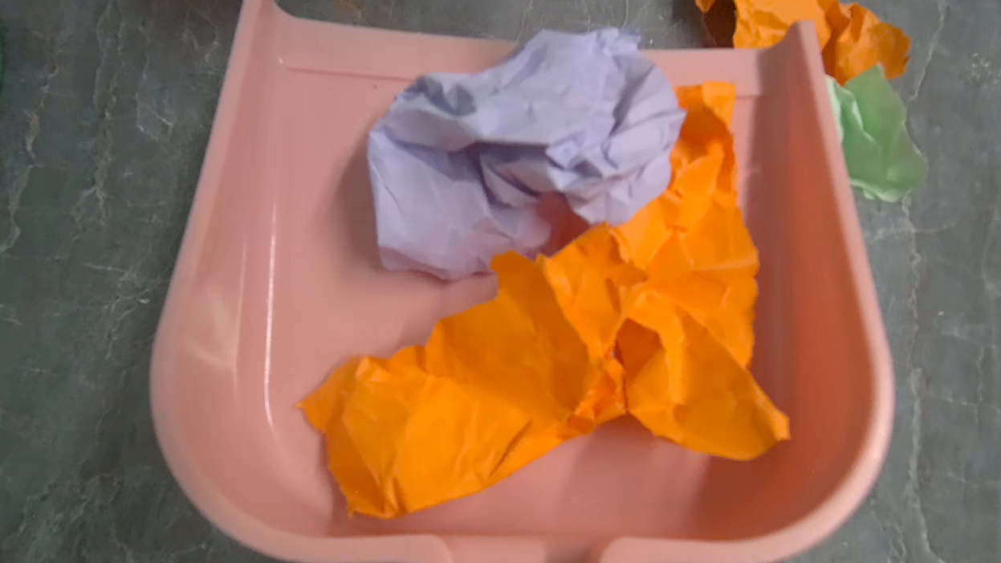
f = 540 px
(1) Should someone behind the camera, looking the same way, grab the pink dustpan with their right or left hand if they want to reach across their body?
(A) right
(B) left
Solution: A
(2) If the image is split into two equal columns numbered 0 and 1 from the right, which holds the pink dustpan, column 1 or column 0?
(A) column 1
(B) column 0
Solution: A
